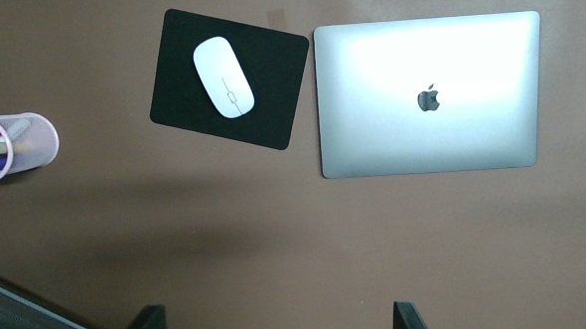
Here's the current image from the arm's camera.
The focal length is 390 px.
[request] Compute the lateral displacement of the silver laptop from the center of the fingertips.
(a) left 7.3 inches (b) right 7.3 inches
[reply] (b)
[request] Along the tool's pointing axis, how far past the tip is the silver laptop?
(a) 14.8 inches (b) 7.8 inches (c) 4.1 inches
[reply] (a)
